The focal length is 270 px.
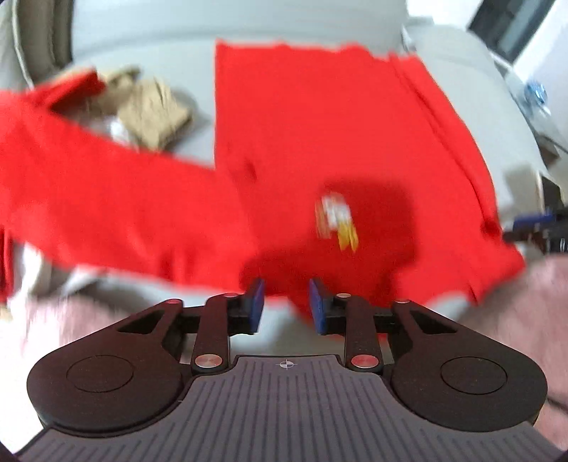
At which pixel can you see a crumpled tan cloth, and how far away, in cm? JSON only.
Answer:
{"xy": [153, 110], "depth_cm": 26.8}

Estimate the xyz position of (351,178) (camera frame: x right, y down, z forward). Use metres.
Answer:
(0.070, -0.059, 0.294)

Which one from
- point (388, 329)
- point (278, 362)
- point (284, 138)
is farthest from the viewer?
point (284, 138)

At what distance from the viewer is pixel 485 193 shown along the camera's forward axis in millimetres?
318

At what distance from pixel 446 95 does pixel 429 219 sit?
310 millimetres

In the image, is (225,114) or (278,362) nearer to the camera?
(278,362)

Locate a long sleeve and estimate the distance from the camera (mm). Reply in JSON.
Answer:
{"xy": [88, 198], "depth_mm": 179}

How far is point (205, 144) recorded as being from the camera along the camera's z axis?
0.304 meters

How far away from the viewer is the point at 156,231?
0.197 m

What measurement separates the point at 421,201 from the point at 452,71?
39.1 cm

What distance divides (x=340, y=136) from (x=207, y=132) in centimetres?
17.5

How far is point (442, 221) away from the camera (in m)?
0.286

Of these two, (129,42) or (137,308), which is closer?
(137,308)

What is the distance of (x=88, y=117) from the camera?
244 millimetres

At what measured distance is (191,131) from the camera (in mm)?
313

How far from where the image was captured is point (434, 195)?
0.309 meters

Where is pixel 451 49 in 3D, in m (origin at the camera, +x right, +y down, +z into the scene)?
(0.396, -0.442, 0.444)

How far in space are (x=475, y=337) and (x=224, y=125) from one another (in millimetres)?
334

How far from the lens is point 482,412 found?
0.037 m
